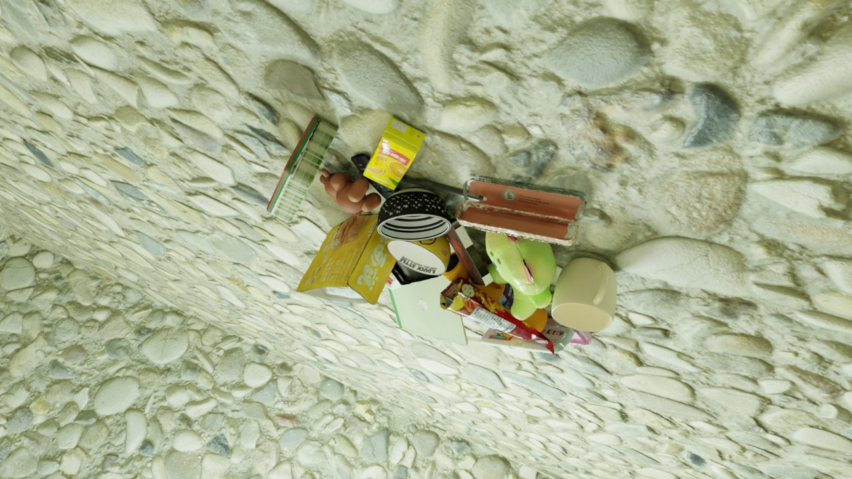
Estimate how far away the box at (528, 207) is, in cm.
88.6
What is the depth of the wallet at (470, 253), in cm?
105.5
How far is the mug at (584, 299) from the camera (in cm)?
97.2
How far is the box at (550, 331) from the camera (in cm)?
127.0
